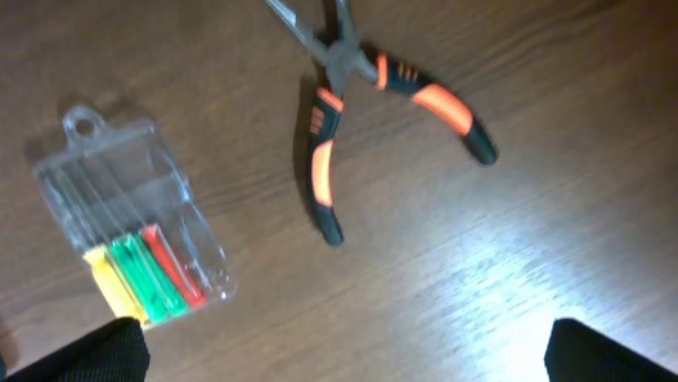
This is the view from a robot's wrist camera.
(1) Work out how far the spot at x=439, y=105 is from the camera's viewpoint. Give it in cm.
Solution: 23
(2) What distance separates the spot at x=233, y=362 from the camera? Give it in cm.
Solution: 28
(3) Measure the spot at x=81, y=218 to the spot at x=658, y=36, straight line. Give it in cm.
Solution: 36
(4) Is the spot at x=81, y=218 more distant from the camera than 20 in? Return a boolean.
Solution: False
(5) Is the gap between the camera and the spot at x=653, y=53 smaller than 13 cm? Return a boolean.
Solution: False
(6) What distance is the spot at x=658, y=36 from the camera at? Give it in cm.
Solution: 25
